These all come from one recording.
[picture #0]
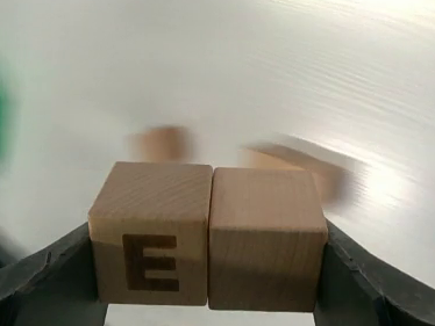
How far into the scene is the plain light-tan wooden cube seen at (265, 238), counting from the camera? Approx. 11.6 centimeters.
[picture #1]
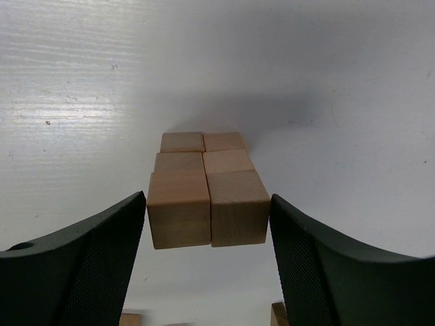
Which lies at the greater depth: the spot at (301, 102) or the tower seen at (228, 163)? The spot at (301, 102).
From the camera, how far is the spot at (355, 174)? Approx. 24.1 centimeters.
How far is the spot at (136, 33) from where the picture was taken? Approx. 16.7 centimeters.
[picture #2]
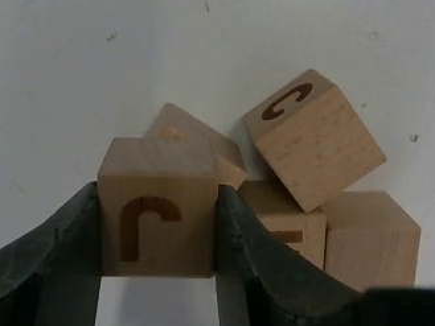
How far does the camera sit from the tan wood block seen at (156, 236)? Approx. 13.2 centimeters.
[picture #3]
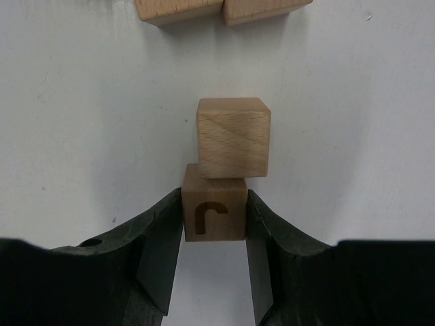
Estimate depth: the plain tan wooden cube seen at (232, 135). Approx. 10.6 centimeters.
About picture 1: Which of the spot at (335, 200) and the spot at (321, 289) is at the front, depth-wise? The spot at (321, 289).
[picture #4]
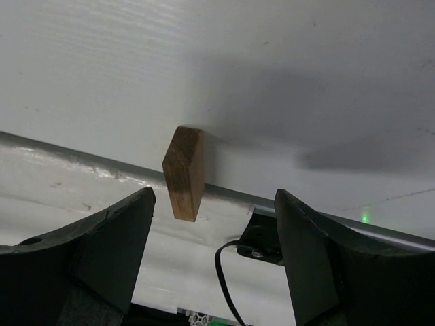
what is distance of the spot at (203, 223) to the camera Approx. 23.4 centimeters.
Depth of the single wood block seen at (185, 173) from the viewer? Approx. 13.9 centimeters.
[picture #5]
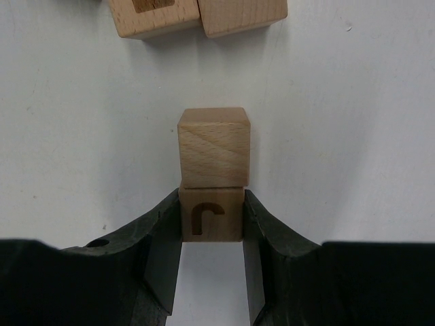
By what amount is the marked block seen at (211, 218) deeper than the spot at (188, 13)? Approx. 3.3 centimeters.
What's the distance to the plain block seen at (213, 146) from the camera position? Approx. 11.0 centimeters.
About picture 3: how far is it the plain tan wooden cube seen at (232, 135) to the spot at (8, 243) Approx. 8.1 centimeters.
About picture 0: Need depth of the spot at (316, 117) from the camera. Approx. 30.9 centimeters.
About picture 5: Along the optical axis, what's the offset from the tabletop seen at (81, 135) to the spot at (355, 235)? Approx. 3.0 centimeters.
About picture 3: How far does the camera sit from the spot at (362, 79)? Approx. 12.9 centimeters.
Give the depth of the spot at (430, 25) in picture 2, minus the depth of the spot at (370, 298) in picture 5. 14.6 centimeters.
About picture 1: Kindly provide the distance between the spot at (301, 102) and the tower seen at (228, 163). Approx. 8.4 centimeters.
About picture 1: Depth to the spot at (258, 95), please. Approx. 19.5 centimeters.
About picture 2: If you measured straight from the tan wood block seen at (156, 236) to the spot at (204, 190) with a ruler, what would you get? Approx. 1.7 centimeters.
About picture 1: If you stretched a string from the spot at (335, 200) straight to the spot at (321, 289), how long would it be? Approx. 19.8 centimeters.
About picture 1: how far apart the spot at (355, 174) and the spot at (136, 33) Approx. 21.3 centimeters.
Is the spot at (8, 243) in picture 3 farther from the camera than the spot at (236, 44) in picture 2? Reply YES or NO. NO.
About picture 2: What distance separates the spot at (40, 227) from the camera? Approx. 10.6 centimeters.
